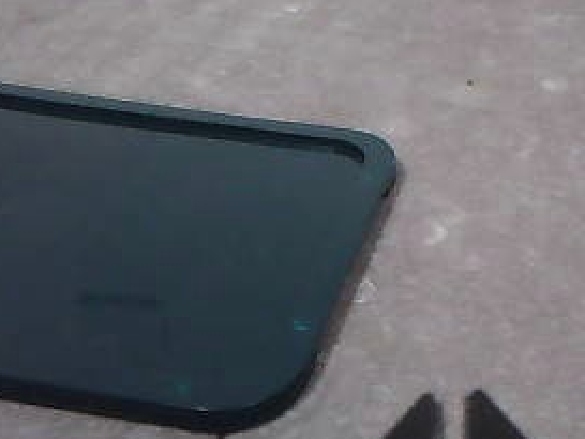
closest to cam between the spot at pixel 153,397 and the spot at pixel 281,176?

The spot at pixel 153,397.

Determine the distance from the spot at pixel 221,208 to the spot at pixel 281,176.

3.0cm.

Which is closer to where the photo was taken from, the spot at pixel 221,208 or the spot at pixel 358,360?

The spot at pixel 358,360.

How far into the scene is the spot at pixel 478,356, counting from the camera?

29.9cm.

